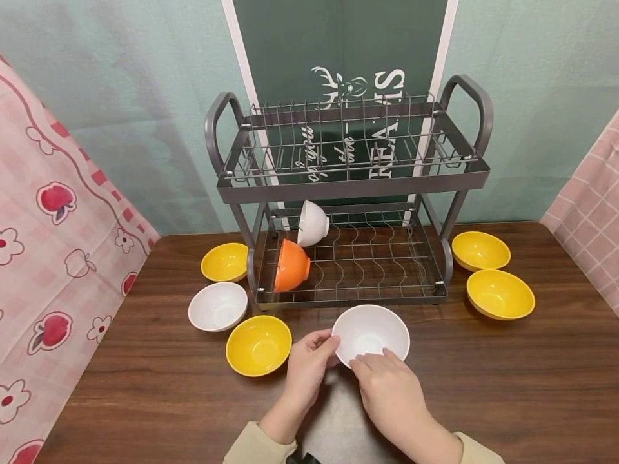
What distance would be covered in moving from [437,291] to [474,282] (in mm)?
70

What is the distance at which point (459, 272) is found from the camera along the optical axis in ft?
2.055

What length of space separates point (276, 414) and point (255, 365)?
139 mm

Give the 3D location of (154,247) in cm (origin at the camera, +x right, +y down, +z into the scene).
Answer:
(-40.1, 4.5, 78.5)

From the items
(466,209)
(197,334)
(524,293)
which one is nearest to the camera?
(524,293)

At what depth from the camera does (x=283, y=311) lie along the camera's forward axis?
608 mm

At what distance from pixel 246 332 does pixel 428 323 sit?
1.116ft

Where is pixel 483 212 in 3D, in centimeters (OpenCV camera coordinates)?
(42.8, -5.3, 71.8)

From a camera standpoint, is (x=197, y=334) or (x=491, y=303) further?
(x=197, y=334)

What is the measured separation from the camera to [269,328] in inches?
20.39

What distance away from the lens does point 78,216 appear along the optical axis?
1.871ft

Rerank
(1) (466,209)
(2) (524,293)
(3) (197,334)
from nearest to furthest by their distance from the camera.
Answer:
(2) (524,293) < (3) (197,334) < (1) (466,209)

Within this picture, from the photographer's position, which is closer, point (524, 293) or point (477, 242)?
point (524, 293)

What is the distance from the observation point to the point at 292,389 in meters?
0.384

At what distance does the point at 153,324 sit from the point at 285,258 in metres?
0.325

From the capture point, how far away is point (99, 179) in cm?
62.4

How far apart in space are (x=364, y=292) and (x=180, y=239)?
0.514 meters

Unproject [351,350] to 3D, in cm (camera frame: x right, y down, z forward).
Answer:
(6.5, 20.4, 45.7)

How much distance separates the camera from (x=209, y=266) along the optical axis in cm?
65.5

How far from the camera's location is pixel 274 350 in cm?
50.9

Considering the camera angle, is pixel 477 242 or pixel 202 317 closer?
pixel 202 317

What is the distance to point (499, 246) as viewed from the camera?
0.601 metres

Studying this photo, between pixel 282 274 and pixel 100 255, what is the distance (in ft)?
1.239
